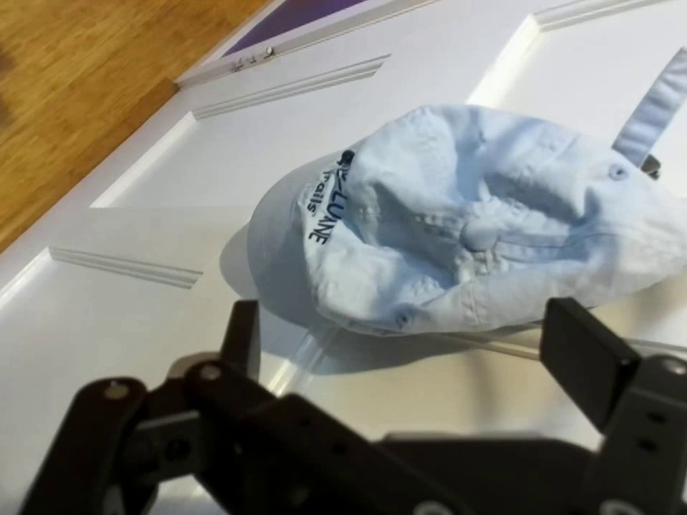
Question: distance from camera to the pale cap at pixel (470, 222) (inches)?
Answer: The camera is 10.2 inches from the pale cap at pixel (470, 222).

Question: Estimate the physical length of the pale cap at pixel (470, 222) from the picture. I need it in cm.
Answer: 19.1 centimeters end to end.

